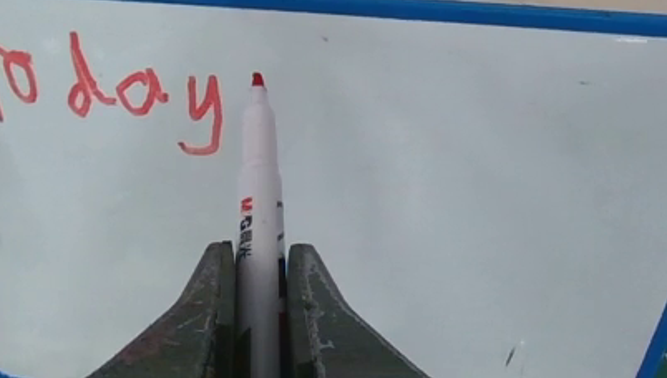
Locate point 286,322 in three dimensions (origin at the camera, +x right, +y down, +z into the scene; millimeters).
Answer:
(-7, 19, 103)

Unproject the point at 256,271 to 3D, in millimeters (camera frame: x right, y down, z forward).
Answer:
(-13, 14, 120)

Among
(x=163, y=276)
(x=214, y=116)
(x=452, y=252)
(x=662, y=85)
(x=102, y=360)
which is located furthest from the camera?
(x=102, y=360)

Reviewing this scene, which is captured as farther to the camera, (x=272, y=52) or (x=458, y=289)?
(x=458, y=289)

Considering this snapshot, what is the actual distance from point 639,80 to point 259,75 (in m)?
0.119

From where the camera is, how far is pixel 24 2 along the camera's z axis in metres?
0.233

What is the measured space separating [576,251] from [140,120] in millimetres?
164

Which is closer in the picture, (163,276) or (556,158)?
(556,158)

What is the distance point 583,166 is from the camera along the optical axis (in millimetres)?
244

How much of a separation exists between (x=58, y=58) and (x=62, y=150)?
0.038 metres

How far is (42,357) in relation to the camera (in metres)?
0.334

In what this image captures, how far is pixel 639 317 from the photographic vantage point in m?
0.279

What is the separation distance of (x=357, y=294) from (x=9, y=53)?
159 mm

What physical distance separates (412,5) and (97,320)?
19.8 cm

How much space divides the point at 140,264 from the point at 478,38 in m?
0.163

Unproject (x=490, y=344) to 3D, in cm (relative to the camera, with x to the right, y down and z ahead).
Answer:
(6.2, 6.2, 29.6)

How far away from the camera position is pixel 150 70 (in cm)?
24.2

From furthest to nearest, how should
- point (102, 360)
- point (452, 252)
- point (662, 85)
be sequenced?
point (102, 360) → point (452, 252) → point (662, 85)

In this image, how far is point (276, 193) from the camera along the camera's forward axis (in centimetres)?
15.4

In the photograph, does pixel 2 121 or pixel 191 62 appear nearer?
pixel 191 62

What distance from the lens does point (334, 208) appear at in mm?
266

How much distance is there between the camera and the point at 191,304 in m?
0.103

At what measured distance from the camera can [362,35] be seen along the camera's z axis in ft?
0.740
